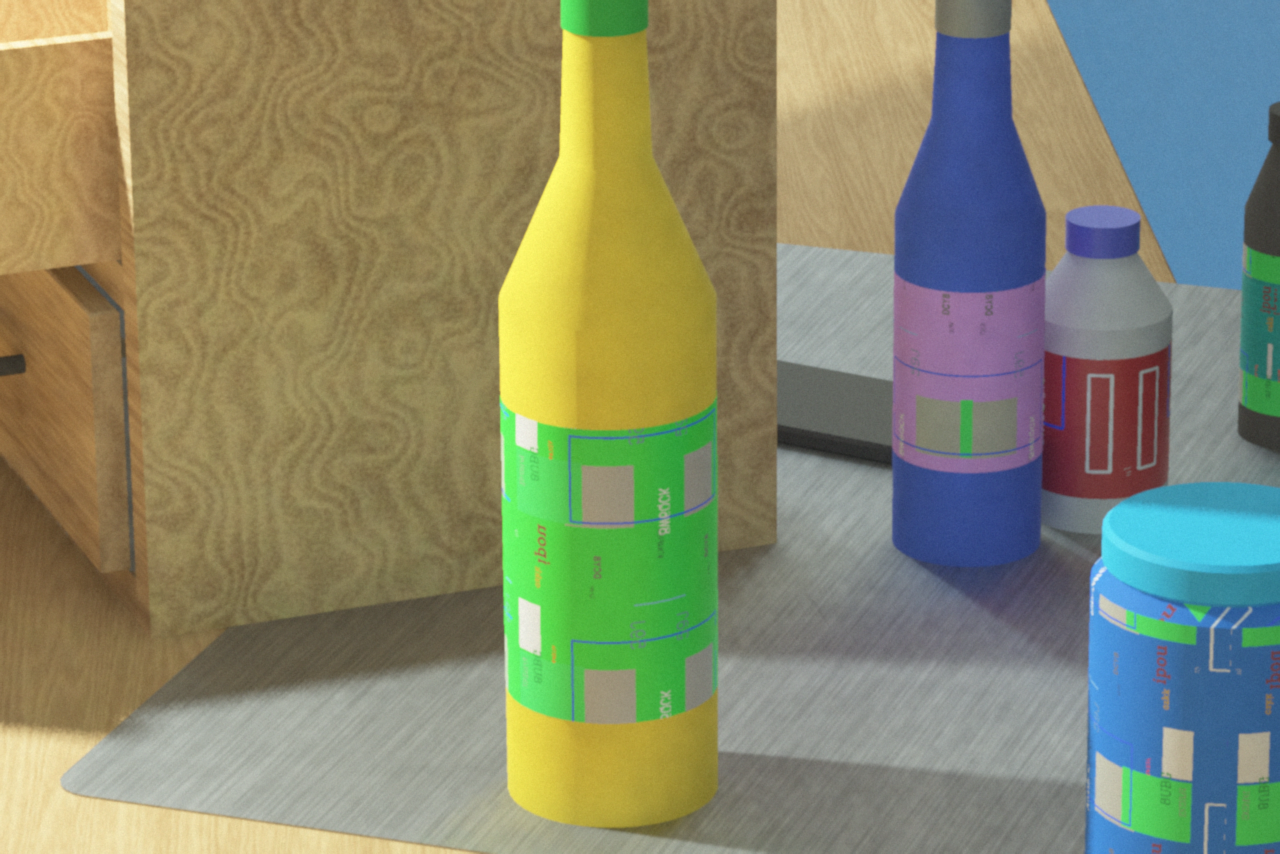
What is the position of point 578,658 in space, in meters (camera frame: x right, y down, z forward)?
(-0.022, 0.081, 1.878)

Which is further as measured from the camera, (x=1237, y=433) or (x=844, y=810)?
(x=1237, y=433)

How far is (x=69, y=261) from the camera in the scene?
2.037m

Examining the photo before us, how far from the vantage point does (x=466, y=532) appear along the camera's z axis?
6.906 ft

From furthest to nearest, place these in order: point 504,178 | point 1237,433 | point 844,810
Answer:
point 1237,433 → point 504,178 → point 844,810

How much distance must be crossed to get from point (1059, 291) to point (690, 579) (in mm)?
326

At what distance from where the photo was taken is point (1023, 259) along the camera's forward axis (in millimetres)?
2096

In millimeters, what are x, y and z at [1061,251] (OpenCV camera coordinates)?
(198, -82, 2513)

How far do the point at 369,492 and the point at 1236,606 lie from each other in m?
0.439

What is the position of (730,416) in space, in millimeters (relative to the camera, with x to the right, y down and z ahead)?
(36, -4, 2132)

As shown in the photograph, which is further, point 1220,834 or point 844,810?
point 844,810

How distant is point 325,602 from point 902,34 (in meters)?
0.864

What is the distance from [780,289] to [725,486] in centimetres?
33.2

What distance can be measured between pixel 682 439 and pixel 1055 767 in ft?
0.658

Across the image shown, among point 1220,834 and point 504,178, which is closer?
point 1220,834

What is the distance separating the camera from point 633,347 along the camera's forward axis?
1838 millimetres

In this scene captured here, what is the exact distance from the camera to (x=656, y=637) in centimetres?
187.7

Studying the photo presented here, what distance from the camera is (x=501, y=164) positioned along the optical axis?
2.060 meters

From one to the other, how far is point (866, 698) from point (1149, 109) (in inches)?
132.40

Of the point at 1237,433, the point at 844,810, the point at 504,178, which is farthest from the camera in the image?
the point at 1237,433

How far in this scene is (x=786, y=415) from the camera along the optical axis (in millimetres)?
2277

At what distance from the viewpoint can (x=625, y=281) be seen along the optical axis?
6.024 feet

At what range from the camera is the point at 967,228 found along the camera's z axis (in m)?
2.085
